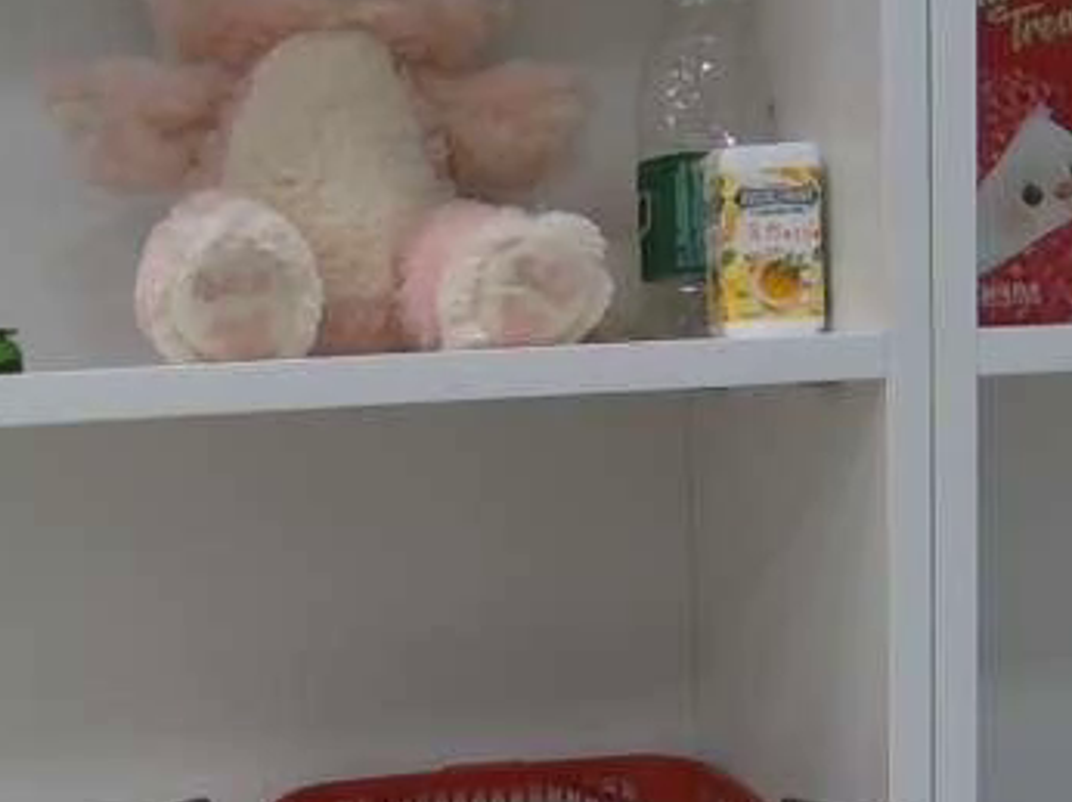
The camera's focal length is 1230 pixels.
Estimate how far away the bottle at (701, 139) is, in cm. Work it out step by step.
True span ≈ 4.6 cm
Edges: (639, 138), (741, 140)
Span in the image = sqrt((741 - 639)^2 + (140 - 138)^2) = 102 px
Depth = focal length * true span / span in the image = 1230 * 4.6 / 102 = 55.5 cm
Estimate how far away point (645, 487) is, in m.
0.714
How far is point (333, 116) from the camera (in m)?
0.551
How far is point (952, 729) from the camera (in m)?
0.492
